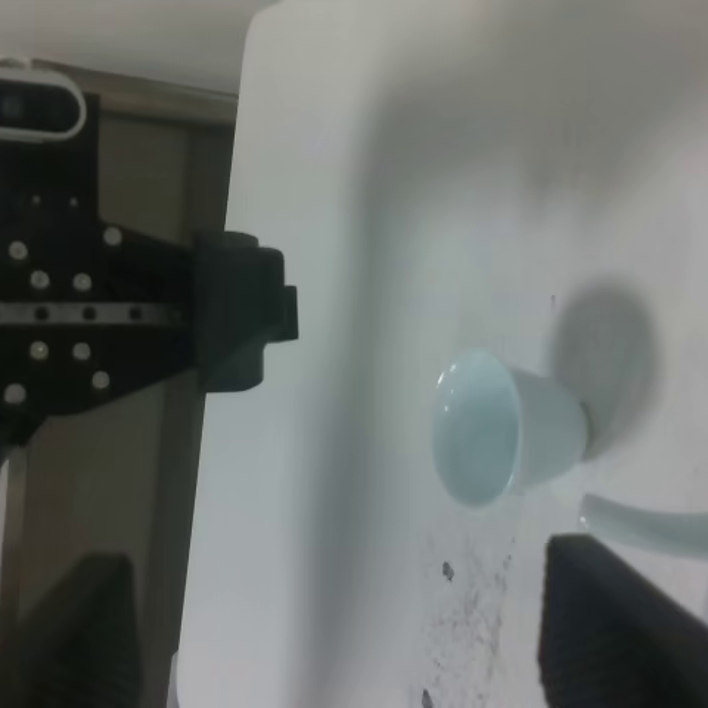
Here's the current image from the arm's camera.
| width across the cup | 5 cm |
| camera range to the cup | 33 cm |
